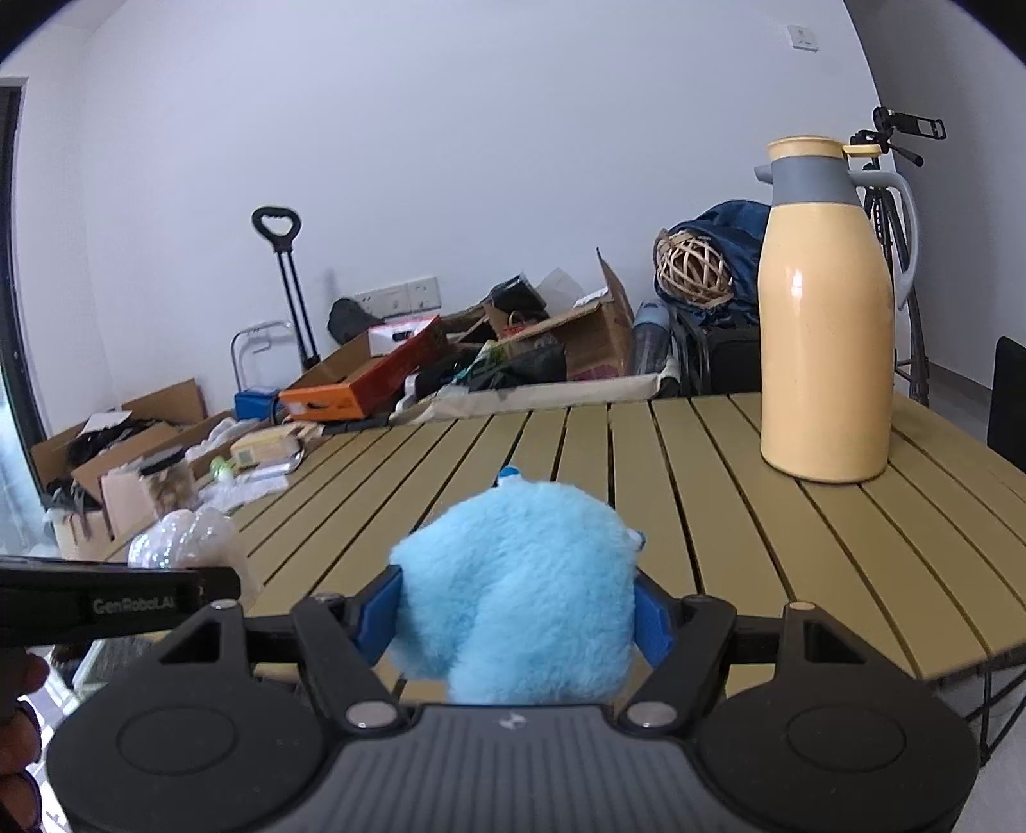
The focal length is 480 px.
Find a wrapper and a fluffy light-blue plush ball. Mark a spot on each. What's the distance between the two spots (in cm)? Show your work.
Wrapper: pixel (186, 536), depth ~ 17.3 cm
Fluffy light-blue plush ball: pixel (520, 596), depth ~ 11.4 cm
Offset across the image ~ 14.6 cm
Depth offset = 17.3 - 11.4 = 5.9 cm
Distance = sqrt(offset across the image**2 + depth offset**2) = sqrt(14.6**2 + 5.9**2) = 15.7 cm
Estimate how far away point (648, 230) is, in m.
1.078
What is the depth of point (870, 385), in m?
0.328
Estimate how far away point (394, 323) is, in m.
1.119
